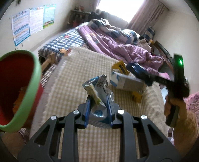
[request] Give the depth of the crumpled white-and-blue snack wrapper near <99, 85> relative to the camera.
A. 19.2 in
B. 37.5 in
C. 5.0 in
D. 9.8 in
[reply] C
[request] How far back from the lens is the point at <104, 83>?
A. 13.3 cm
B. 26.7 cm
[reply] A
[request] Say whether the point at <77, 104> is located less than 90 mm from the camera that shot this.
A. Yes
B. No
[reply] B
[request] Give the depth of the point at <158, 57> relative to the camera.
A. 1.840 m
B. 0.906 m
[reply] B
